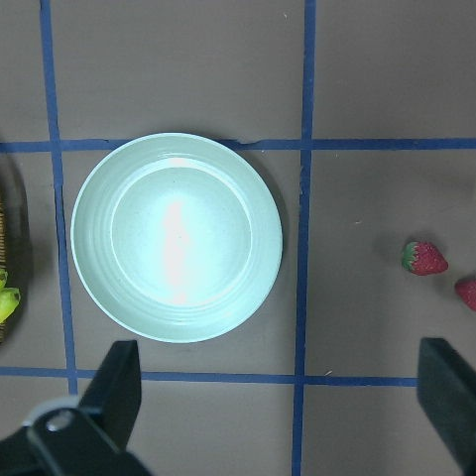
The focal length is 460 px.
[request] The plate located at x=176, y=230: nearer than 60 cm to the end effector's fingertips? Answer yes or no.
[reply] yes
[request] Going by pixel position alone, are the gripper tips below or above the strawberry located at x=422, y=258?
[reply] below
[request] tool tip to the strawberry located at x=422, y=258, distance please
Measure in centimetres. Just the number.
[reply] 29.5
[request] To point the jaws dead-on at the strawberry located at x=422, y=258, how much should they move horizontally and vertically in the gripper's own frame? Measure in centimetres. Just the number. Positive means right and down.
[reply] (14.1, 3.3)
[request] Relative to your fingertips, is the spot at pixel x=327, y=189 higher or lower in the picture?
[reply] higher
